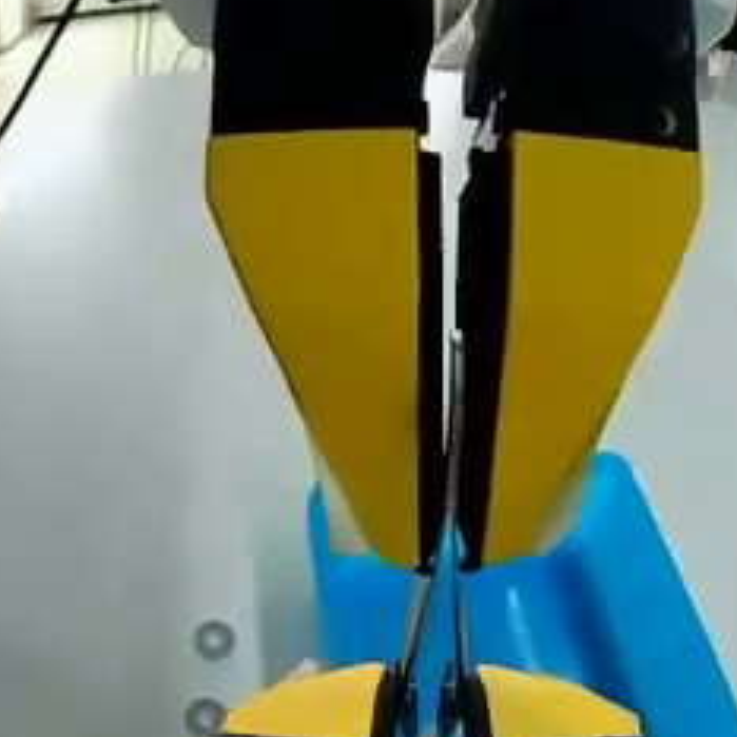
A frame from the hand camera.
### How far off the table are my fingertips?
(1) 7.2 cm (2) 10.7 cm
2

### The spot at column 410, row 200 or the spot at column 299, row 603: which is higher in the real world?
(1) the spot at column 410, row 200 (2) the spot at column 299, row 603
1

